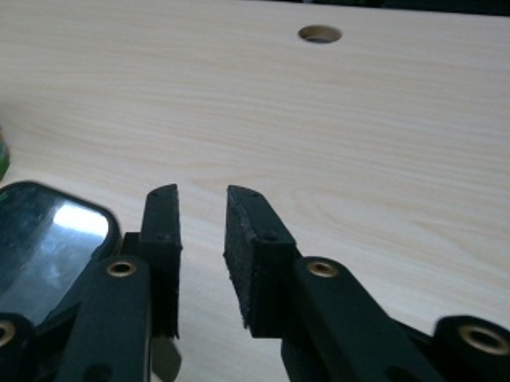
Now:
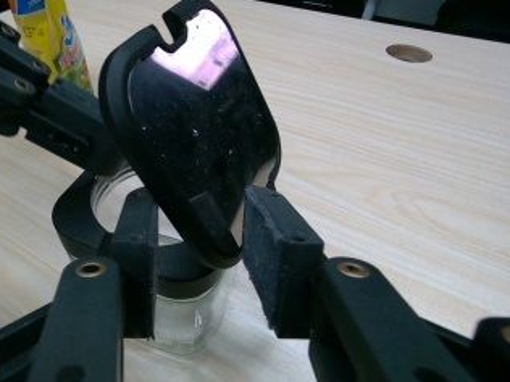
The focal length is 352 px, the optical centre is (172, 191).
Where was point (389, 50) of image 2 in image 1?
[302, 33]
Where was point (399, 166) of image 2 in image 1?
[301, 161]
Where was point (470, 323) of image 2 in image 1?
hidden
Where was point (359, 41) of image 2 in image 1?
[273, 27]
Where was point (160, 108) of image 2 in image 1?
moved
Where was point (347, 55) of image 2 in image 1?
[261, 45]
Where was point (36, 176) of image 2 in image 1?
out of view
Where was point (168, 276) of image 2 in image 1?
hidden
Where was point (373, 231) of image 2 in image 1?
hidden
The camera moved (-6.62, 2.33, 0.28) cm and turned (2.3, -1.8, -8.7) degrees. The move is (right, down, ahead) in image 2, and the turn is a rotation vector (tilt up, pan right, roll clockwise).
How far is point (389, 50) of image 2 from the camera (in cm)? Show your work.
Match in image 1: (302, 33)
Lens distortion: small
Corrected for the turn = (302, 33) rotated by (-2.3, 1.8, 8.7) degrees = (334, 70)
Shift in x = 334 − 389 = -55 px
Pixels from centre = 334 − 172 = 162 px
Depth = (focal length × move right − pixels from centre × move ahead) ÷ shift = (352 × (-6.62) − 162 × 0.28) ÷ (-55) = (-2330.24 − 45.36) ÷ (-55) = -2375.6 ÷ (-55) = 43.2 cm
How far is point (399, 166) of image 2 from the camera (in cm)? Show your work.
Match in image 1: (301, 161)
Lens distortion: small
Corrected for the turn = (301, 161) rotated by (-2.3, 1.8, 8.7) degrees = (315, 196)
Shift in x = 315 − 399 = -84 px
Pixels from centre = 315 − 172 = 143 px
Depth = (focal length × move right − pixels from centre × move ahead) ÷ shift = (352 × (-6.62) − 143 × 0.28) ÷ (-84) = (-2330.24 − 40.04) ÷ (-84) = -2370.28 ÷ (-84) = 28.2 cm
